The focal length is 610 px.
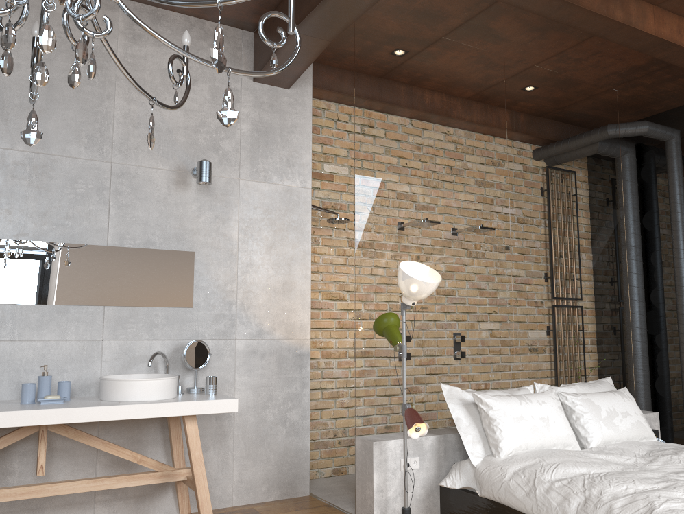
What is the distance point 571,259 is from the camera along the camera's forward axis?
5.04 meters

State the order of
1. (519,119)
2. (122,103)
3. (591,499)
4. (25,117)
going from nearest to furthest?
(591,499) → (25,117) → (122,103) → (519,119)

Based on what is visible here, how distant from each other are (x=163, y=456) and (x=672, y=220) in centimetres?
492

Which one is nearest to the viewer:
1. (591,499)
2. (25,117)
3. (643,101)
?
(591,499)

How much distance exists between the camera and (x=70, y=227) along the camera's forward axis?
3.74 metres

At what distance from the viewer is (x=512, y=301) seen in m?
4.66

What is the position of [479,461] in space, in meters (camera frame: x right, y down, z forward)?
(0.83, 1.23, 3.68)

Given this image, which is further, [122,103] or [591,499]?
[122,103]

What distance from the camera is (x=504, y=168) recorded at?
15.7 feet

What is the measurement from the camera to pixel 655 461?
143 inches

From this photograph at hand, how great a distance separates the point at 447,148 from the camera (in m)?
4.50

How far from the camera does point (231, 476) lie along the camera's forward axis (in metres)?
4.07

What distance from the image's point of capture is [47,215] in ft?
12.1

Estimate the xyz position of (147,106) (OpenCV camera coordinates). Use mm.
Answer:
(-1299, -1004, 4055)

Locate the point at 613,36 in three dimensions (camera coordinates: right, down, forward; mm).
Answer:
(1836, -1495, 4122)

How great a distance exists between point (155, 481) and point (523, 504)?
208 cm

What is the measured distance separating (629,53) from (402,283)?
2.95 m

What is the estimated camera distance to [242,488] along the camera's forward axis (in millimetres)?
4100

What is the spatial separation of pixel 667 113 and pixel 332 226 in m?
3.68

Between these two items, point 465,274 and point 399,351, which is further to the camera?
point 465,274

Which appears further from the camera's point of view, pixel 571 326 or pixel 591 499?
pixel 571 326

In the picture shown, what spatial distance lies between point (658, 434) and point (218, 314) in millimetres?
3616

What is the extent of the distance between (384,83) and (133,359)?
250 cm
